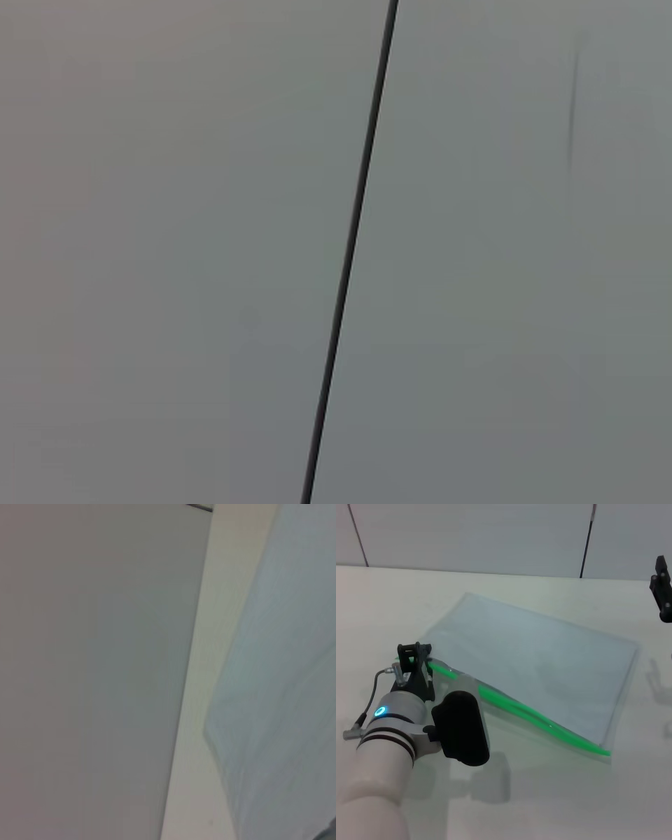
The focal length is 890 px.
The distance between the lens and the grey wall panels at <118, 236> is 42.8cm.
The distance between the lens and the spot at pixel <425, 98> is 42.5cm.
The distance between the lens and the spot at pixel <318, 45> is 43.6cm.
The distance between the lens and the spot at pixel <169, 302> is 41.9cm.
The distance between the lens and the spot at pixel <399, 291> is 40.8cm.
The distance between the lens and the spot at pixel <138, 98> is 44.1cm.
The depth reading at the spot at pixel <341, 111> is 42.8cm.
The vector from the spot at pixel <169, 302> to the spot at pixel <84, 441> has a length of 7.4cm.
